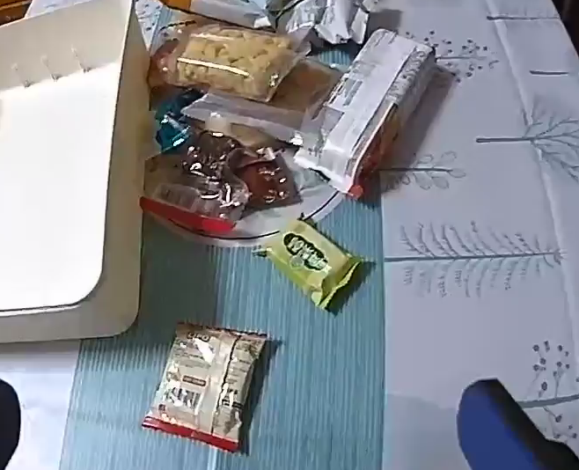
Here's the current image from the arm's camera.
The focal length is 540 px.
[request] Tell me whether the point at x=354, y=466 is closer to the camera than the point at x=191, y=237. Reply YES or NO.
[reply] YES.
[request] What is the true 3D distance from the point at x=442, y=331 to the point at x=93, y=338? Use a full sentence.
[reply] The real-world distance between the point at x=442, y=331 and the point at x=93, y=338 is approximately 26.6 cm.
[request] How far off is the point at x=93, y=338 from whoever took this picture? Use a full sentence.
[reply] The estimated depth of the point at x=93, y=338 from the camera is 40.0 cm.
[request] Quick one: depth of the point at x=307, y=176? Use a full sentence.
[reply] The depth at the point at x=307, y=176 is 45.1 cm.
[request] What distance separates the point at x=442, y=331 from the camera? Use a full sentence.
[reply] As far as I can tell, the point at x=442, y=331 is 37.9 cm from the camera.
